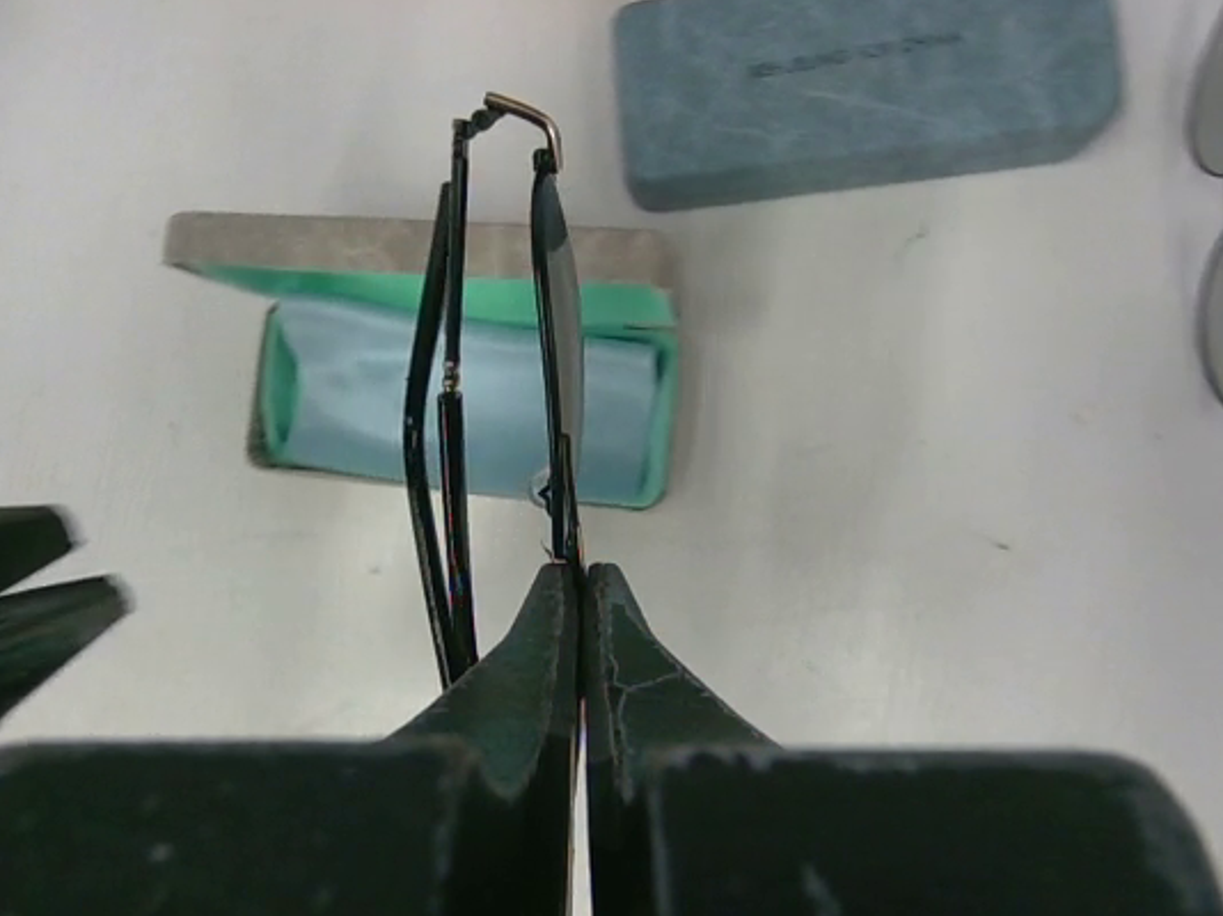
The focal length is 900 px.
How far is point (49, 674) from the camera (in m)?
0.17
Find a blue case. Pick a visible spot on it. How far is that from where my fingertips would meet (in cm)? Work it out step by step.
Where the fingertips would meet: pixel (584, 580), depth ≈ 14.9 cm
Blue case: pixel (958, 58), depth ≈ 28.5 cm
Ahead = object depth - fingertip depth = 28.5 - 14.9 = 13.6 cm
Right of the fingertips ≈ 11.8 cm
Down from the fingertips ≈ -15.2 cm
Distance = √(ahead² + right² + down²) = √(13.6² + 11.8² + (-15.2)²) = 23.6 cm
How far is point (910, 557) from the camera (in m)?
0.31
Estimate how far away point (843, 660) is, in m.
0.31
